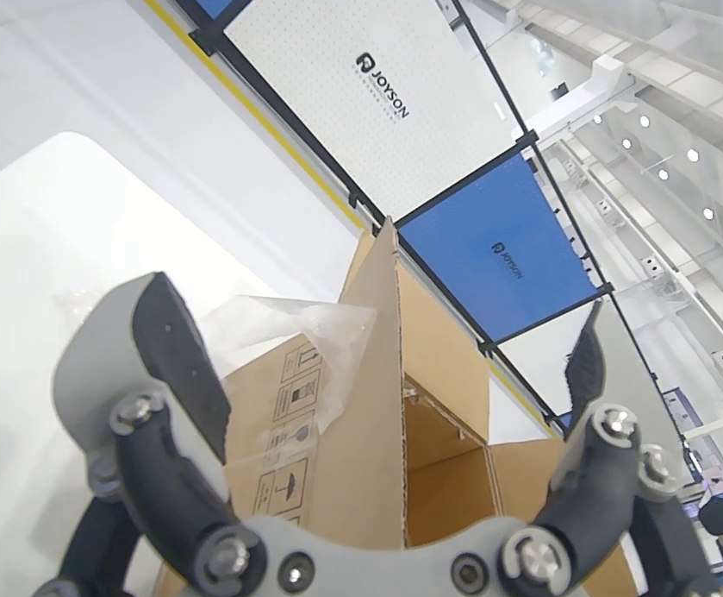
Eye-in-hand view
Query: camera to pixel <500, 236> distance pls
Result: 2.74 meters.
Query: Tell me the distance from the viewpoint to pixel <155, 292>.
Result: 0.10 meters.
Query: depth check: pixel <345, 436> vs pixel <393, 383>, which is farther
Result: Pixel <345, 436>.
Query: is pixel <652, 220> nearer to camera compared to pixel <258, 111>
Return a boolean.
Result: False
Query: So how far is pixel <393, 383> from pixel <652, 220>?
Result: 7.40 meters.
